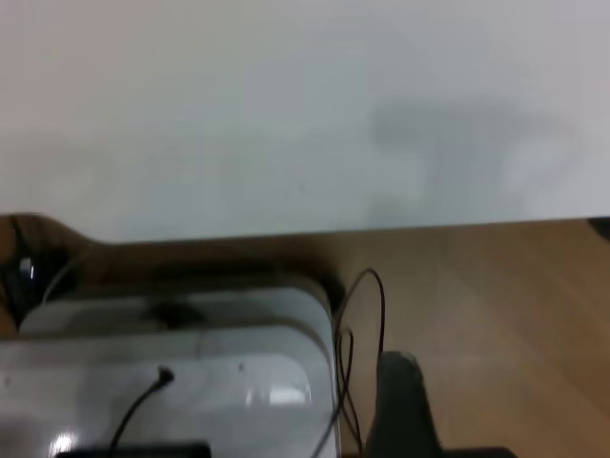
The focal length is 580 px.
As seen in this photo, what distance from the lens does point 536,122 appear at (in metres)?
0.397

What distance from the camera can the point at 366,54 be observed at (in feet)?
1.291

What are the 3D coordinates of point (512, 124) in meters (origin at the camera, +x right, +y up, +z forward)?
(0.145, 0.075, 0.398)

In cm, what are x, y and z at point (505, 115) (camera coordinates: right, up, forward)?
(14.0, 8.1, 39.7)

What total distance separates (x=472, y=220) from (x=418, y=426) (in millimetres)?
337

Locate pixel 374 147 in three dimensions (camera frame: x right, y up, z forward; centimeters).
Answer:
(5.2, 6.1, 40.6)

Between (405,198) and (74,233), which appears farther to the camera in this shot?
(74,233)

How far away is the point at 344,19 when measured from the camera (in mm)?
390

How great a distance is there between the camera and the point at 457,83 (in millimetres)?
395

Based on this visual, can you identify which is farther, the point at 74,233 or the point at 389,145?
the point at 74,233

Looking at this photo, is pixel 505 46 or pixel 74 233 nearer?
pixel 505 46

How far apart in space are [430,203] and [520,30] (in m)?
0.127

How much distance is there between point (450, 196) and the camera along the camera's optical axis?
41.0 cm

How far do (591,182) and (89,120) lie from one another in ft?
1.156

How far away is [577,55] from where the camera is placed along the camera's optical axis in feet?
1.270

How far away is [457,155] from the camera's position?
40.4cm

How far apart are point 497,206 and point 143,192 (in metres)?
0.252

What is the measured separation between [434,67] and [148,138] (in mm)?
204

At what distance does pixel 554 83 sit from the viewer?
1.285 feet

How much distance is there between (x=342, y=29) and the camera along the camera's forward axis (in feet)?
1.282

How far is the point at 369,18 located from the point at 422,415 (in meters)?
0.341
